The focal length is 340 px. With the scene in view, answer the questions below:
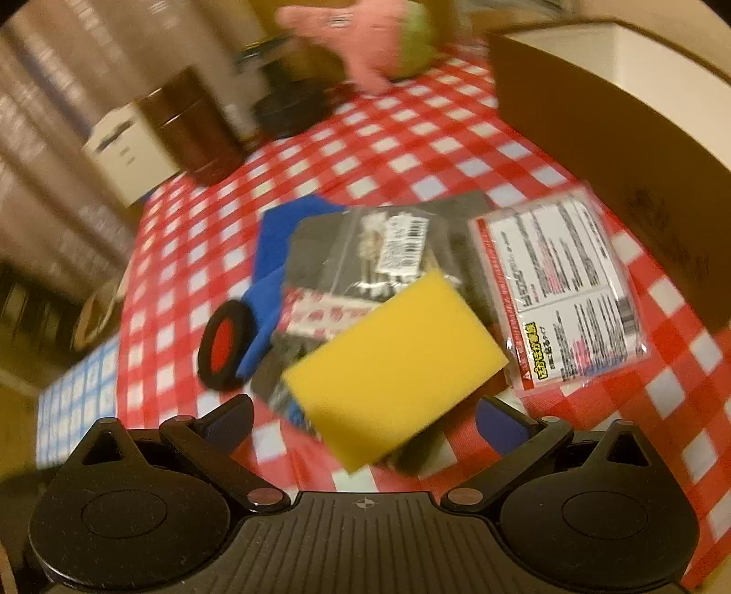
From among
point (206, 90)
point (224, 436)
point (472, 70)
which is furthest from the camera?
point (472, 70)

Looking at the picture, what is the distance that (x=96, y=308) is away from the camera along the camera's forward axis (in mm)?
1478

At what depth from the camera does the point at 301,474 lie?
0.22 m

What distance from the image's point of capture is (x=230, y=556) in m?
0.04

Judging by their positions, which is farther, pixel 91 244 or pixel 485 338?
pixel 91 244

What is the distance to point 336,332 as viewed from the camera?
21.7cm

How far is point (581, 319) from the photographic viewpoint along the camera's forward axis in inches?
7.60

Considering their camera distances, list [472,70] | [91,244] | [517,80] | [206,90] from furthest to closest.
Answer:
[91,244]
[472,70]
[206,90]
[517,80]

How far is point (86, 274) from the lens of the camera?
1421 mm

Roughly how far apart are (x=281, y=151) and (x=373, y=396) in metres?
0.42

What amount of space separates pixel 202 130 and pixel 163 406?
39.0cm

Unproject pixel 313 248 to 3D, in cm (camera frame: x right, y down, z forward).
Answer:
(-4.1, -5.5, 26.9)

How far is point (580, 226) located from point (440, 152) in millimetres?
188

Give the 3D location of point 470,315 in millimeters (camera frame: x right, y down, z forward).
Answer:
(58, -1, 181)

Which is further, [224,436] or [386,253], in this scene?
[386,253]

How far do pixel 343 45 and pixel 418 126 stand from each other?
8.21 inches

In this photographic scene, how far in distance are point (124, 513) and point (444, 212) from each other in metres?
0.29

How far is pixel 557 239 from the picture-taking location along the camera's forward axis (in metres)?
0.21

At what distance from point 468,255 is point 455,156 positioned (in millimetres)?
156

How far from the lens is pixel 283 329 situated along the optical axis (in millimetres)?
225

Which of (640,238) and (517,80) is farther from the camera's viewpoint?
(517,80)

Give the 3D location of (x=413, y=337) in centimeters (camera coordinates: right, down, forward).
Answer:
(2.6, 1.1, 18.1)

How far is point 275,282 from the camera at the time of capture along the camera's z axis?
0.28 metres
